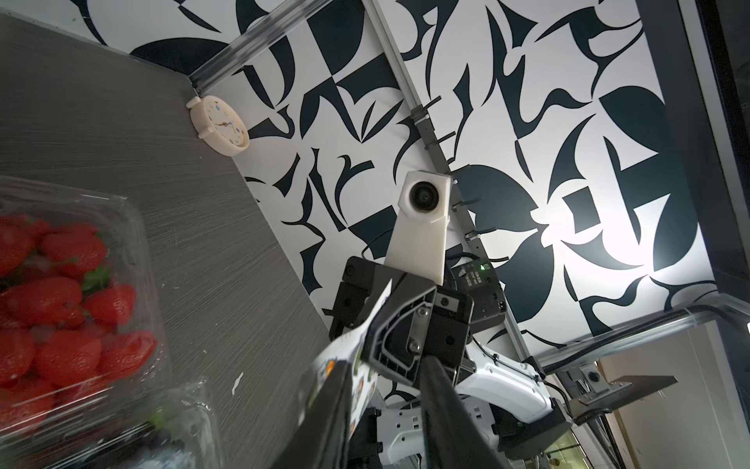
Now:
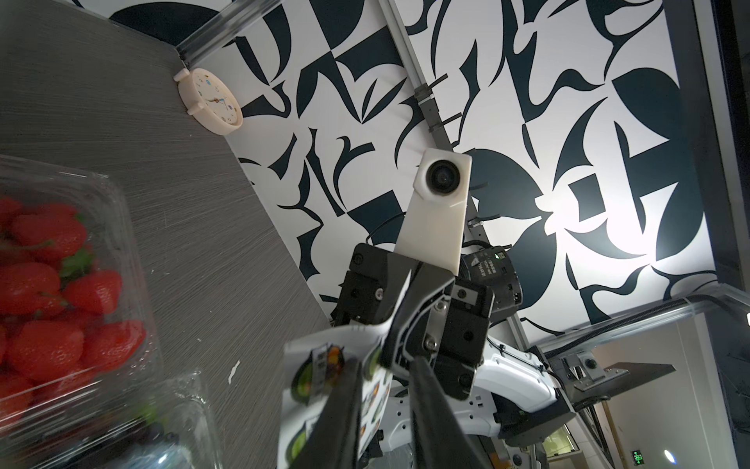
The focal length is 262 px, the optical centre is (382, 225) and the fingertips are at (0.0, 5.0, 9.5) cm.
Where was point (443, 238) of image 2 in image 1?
[427, 251]
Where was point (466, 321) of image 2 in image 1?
[448, 326]
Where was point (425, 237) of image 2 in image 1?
[410, 250]
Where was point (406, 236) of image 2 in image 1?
[394, 250]
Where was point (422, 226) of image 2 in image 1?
[407, 241]
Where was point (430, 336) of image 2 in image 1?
[413, 340]
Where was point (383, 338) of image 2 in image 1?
[363, 337]
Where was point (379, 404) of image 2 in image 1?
[366, 400]
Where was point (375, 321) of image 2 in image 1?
[358, 323]
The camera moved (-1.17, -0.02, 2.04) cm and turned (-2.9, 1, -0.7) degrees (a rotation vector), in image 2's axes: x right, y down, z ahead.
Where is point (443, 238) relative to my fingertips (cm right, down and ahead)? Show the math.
Same point in image 1: (427, 251)
Lens distortion: small
Without the rotation = (427, 251) rotated by (2.9, -1, 0.7) degrees = (422, 238)
Disparity in x = 422 - 443 = -21 px
Pixels from centre = 422 - 382 = 40 px
Depth = (focal length · move right - pixels from centre · move ahead) / disparity = (262 · (-1.17) - 40 · 2.04) / (-21) = (-306.54 - 81.6) / (-21) = -388.14 / (-21) = 18.5 cm
Right of the camera = (x - centre x) · depth / focal length = (443 - 382) · 18.5 / 262 = 4.3 cm
Down from the camera = (y - centre y) · depth / focal length = (238 - 225) · 18.5 / 262 = 0.9 cm
From the fingertips = (right, down, depth) - fingertips = (4.3, 0.9, 18.5) - (0.0, 5.0, 9.5) = (4.3, -4.1, 9.0) cm
Between the fingers? no
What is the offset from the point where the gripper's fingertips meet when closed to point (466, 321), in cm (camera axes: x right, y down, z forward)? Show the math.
Same point in image 1: (448, 326)
Lens distortion: small
Without the rotation = (448, 326) rotated by (2.9, -1, 0.7) degrees = (441, 311)
Disparity in x = 441 - 466 = -25 px
Pixels from centre = 441 - 382 = 59 px
Depth = (focal length · move right - pixels from centre · move ahead) / disparity = (262 · (-1.17) - 59 · 2.04) / (-25) = (-306.54 - 120.36) / (-25) = -426.9 / (-25) = 17.1 cm
Right of the camera ≈ 5.5 cm
Down from the camera ≈ 5.9 cm
From the fingertips = (right, down, depth) - fingertips = (5.5, 5.9, 17.1) - (0.0, 5.0, 9.5) = (5.5, 0.9, 7.6) cm
Between the fingers? no
